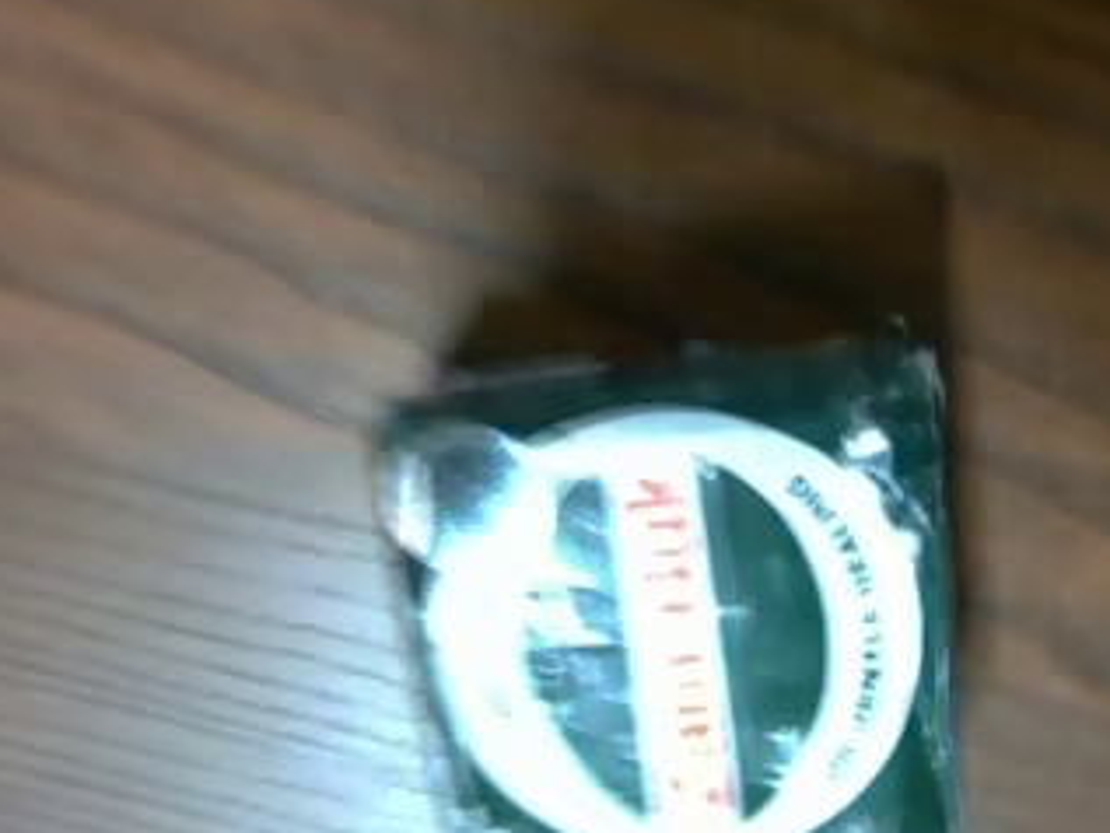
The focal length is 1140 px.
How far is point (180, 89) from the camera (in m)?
0.138
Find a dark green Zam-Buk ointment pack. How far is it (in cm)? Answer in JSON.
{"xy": [674, 519], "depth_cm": 12.5}
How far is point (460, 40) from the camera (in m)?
0.136
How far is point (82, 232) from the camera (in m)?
0.143
